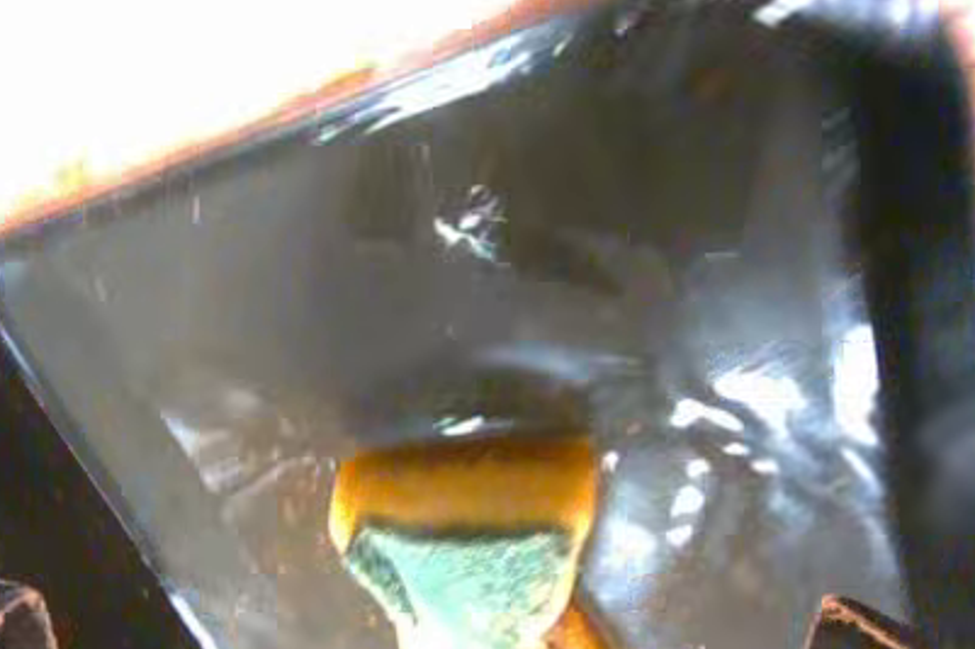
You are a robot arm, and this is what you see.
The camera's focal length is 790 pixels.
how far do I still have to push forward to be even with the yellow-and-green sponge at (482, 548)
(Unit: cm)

around 4.7 centimeters

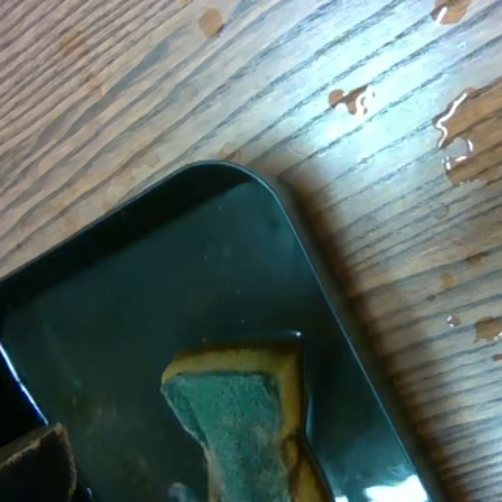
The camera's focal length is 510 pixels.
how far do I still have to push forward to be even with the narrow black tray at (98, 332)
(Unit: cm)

around 12.5 centimeters

